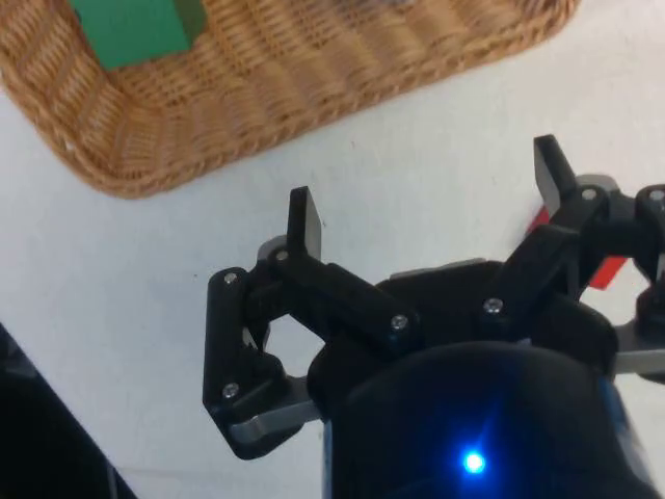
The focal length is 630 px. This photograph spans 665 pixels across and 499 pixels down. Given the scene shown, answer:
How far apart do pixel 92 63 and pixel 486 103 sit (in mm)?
246

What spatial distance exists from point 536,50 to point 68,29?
28.0 centimetres

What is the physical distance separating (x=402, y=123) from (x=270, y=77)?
3.79 inches

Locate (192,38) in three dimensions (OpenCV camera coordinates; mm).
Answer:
(-73, -115, 329)

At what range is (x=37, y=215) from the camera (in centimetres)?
46.7

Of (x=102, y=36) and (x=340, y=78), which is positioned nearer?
(x=102, y=36)

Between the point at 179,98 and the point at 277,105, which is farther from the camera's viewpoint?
the point at 179,98

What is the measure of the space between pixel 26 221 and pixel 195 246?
0.123 metres

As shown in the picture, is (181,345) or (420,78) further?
(181,345)

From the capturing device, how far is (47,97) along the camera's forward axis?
0.351 m

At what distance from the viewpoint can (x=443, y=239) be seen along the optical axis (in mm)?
481

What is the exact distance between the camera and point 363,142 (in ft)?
1.415

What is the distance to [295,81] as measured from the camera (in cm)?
36.9

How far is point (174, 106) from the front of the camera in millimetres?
399

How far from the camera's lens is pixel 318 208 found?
46.3 cm

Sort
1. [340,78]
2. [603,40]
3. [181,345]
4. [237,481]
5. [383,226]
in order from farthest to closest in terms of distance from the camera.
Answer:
[237,481]
[181,345]
[383,226]
[603,40]
[340,78]

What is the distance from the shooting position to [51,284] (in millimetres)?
506

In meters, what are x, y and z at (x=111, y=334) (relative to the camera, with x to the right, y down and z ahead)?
(-0.189, 0.062, 0.540)

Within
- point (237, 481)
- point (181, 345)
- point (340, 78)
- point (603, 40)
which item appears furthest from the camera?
point (237, 481)

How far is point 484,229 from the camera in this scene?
0.476 metres

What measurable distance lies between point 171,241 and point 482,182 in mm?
234

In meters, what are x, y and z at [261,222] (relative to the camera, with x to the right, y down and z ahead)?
(-0.055, -0.028, 0.470)

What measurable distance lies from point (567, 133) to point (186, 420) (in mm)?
424
